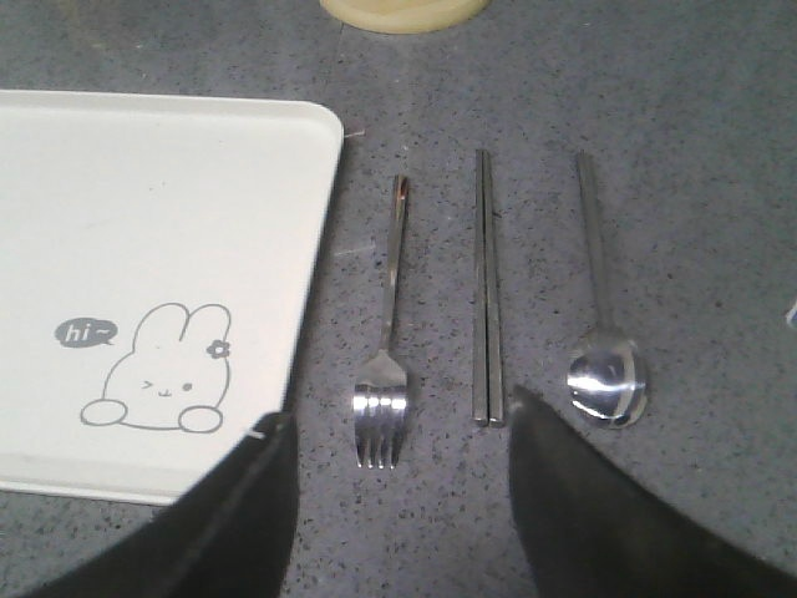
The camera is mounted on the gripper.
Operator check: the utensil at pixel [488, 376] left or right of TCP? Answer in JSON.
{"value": "right"}

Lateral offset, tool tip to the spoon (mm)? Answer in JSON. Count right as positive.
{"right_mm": 97}

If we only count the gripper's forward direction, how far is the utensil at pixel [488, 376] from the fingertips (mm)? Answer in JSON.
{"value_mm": 163}

